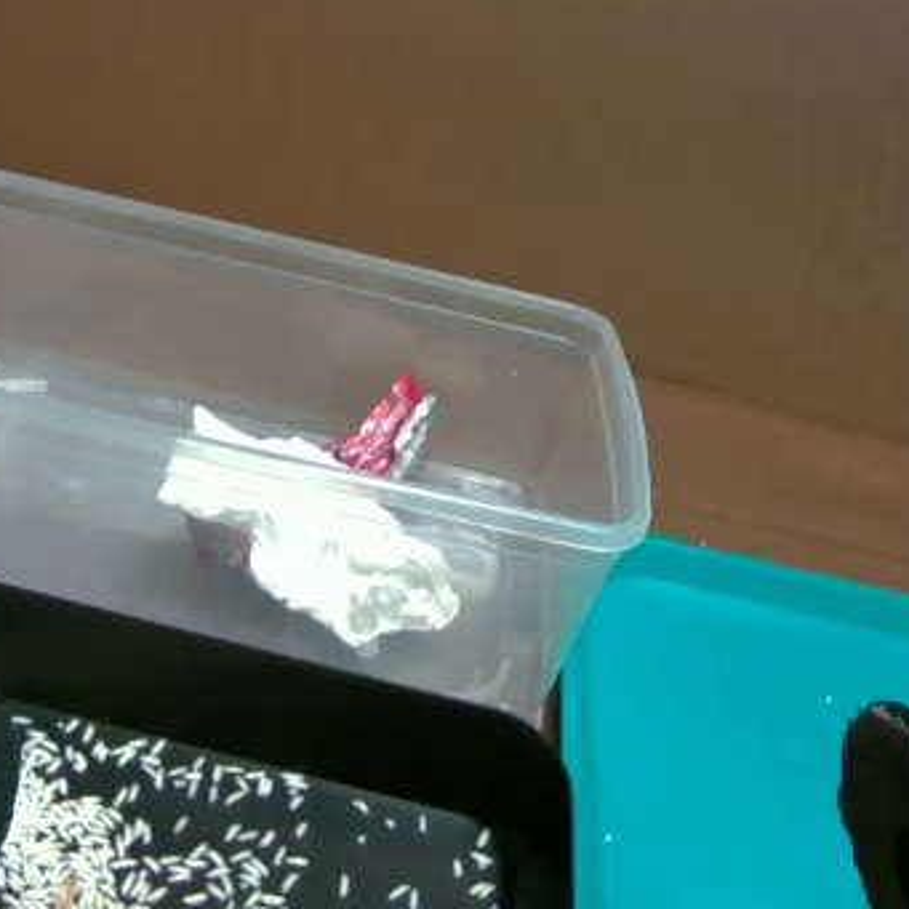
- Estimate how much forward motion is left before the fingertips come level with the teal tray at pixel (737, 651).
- about 22.7 cm
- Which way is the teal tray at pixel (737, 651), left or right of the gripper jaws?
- right
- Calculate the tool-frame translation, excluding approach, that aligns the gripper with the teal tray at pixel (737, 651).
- 13.3 cm to the right, 18.1 cm down
